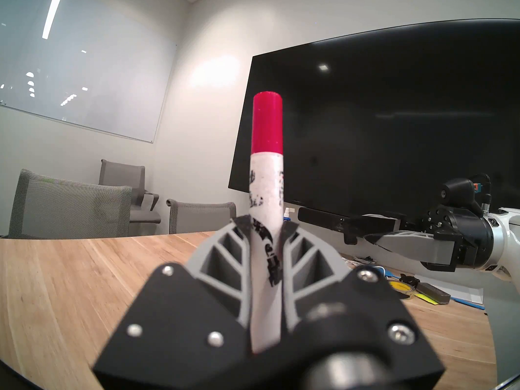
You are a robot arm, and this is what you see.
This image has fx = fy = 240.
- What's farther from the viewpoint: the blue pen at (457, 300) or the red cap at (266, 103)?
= blue pen
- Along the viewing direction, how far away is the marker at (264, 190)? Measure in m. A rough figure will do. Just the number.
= 0.11
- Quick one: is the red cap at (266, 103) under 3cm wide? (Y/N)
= Y
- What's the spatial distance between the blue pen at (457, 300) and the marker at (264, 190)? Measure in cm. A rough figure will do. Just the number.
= 101
